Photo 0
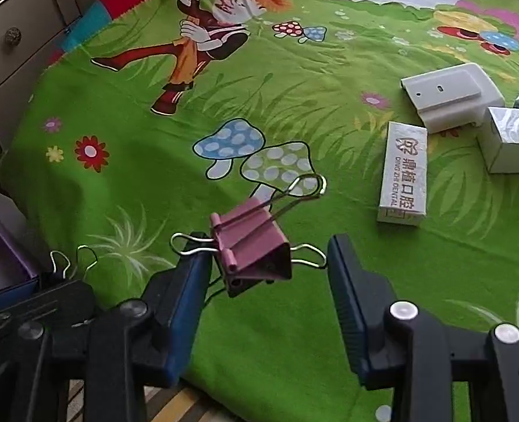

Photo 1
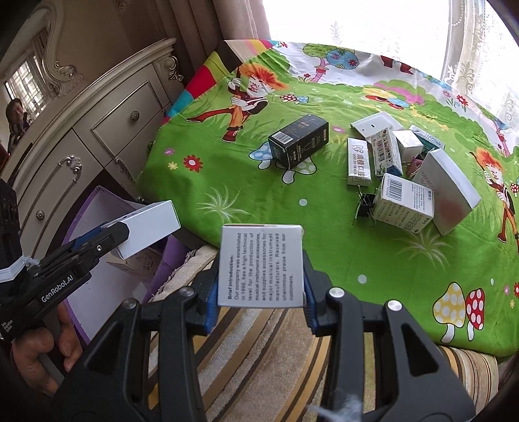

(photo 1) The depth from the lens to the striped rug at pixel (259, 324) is five inches.
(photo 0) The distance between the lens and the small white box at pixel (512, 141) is eight inches.
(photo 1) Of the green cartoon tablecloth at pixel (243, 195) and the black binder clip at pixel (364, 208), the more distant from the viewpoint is the green cartoon tablecloth.
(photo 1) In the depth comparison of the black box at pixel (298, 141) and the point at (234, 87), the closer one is the black box at pixel (298, 141).
